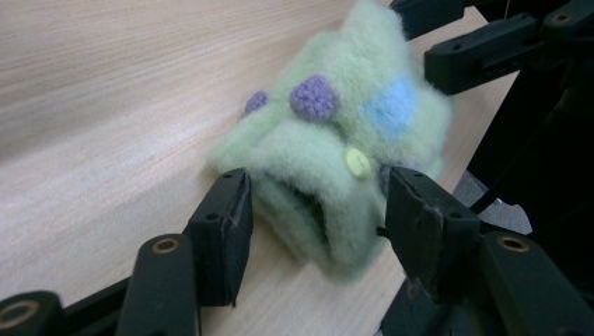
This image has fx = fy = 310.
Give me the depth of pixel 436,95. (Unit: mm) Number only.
136
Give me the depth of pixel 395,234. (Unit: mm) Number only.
91
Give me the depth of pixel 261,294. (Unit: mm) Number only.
109
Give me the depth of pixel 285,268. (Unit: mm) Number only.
118
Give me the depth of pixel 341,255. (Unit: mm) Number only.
110
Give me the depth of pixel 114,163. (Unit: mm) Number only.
103
